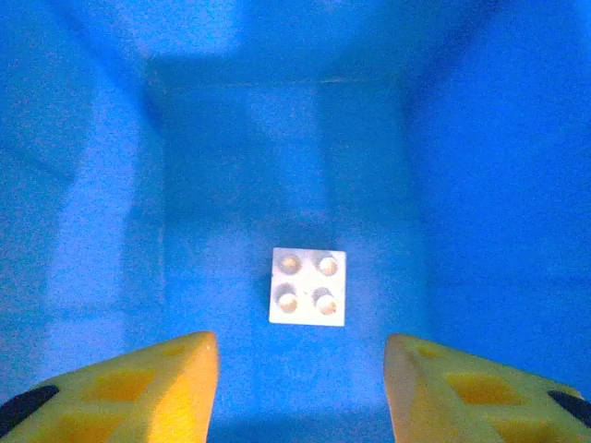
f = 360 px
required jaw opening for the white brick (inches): 1.2
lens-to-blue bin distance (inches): 5.0
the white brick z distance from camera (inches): 5.9
